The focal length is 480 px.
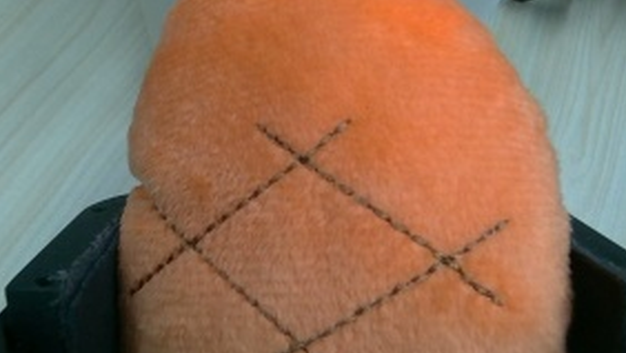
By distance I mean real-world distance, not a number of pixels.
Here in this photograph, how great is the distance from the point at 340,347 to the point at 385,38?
42 mm

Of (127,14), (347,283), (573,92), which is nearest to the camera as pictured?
(347,283)

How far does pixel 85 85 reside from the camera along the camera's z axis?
26.4 cm

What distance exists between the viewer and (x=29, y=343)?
0.205 ft

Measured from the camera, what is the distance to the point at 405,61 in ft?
0.224

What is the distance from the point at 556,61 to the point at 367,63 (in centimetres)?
30.0

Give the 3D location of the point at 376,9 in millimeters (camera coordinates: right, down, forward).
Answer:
(9, -24, 71)

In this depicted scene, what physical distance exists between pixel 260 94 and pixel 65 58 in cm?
24.9

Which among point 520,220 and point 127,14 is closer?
point 520,220

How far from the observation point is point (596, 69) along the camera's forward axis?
0.324 meters

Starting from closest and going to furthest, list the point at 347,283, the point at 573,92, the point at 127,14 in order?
1. the point at 347,283
2. the point at 127,14
3. the point at 573,92

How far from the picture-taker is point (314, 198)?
0.065m

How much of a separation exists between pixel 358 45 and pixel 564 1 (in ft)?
1.123

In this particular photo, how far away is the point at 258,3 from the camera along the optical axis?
7.2cm

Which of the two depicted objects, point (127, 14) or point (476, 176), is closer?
point (476, 176)

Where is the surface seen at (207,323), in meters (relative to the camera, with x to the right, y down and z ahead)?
(-0.014, 0.020, 0.064)

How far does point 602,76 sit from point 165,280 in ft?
1.104

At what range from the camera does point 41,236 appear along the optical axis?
8.73 inches

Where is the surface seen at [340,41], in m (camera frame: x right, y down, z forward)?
(0.004, -0.019, 0.069)

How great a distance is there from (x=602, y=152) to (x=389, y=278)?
0.282 metres

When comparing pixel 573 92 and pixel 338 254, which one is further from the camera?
pixel 573 92

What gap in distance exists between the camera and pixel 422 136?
2.58 inches

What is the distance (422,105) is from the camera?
6.7 centimetres
